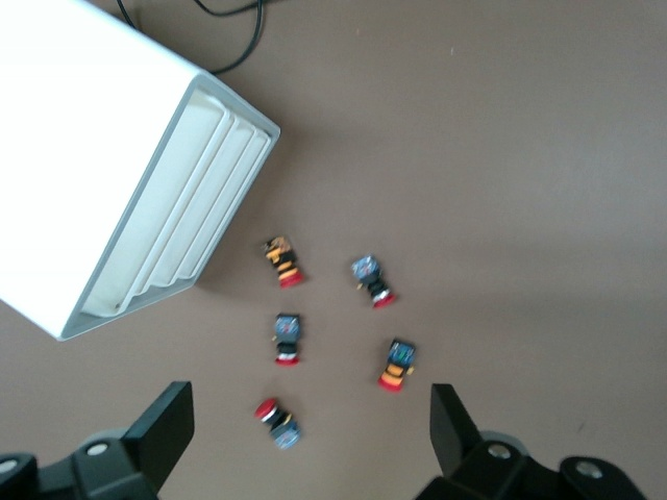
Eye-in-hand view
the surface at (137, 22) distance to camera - 61.8cm
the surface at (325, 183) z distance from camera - 61.8cm
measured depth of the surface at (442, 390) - 13.9cm
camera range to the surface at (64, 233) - 36.1cm
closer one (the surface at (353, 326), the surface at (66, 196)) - the surface at (66, 196)
